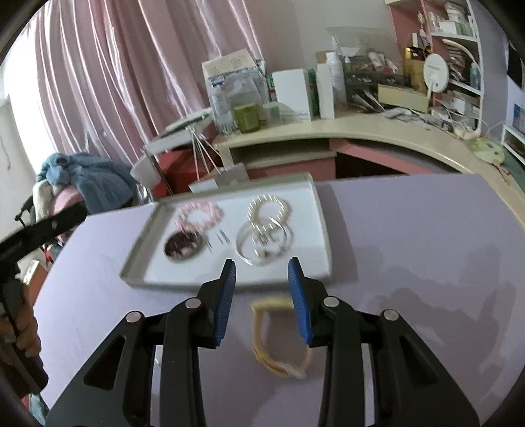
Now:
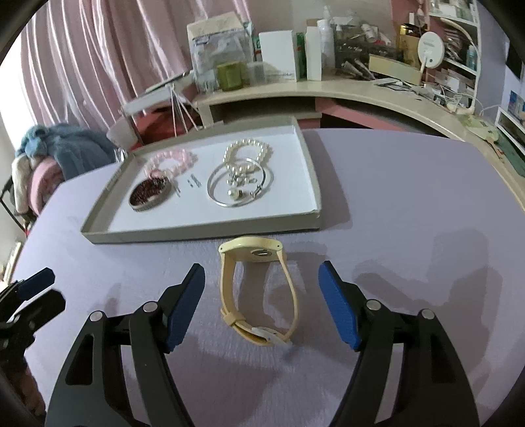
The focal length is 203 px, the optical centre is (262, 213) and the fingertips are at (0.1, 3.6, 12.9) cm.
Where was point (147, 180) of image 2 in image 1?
[179, 233]
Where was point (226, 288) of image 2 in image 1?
[256, 334]
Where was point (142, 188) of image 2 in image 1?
[175, 240]
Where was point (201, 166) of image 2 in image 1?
[228, 222]
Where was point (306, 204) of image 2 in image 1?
[320, 262]
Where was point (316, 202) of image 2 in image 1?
[328, 262]
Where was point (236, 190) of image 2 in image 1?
[261, 249]
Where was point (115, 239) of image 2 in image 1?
[152, 285]
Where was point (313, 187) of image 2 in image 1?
[326, 247]
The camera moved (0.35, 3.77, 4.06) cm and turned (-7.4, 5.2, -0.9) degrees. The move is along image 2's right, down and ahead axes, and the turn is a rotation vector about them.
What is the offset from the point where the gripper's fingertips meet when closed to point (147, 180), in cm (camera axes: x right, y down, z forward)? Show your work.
In image 1: (179, 233)
Lens distortion: too large to triangulate
Estimated depth ≈ 25.7 cm
Right of the camera ≈ -16.6 cm
Down from the camera ≈ -4.8 cm
Offset = (right, down, depth) − fingertips = (-16.6, -4.8, 25.7) − (0.1, 3.6, 12.9) = (-16.7, -8.4, 12.8) cm
Is that point where the fingertips would close? no
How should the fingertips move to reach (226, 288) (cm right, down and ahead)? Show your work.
In image 1: (256, 334)
Lens distortion: too large to triangulate
Estimated depth ≈ 13.5 cm
Right of the camera ≈ -2.5 cm
Down from the camera ≈ 5.3 cm
Offset = (right, down, depth) − fingertips = (-2.5, 5.3, 13.5) − (0.1, 3.6, 12.9) = (-2.6, 1.7, 0.6) cm
Is that point where the fingertips would close? maybe
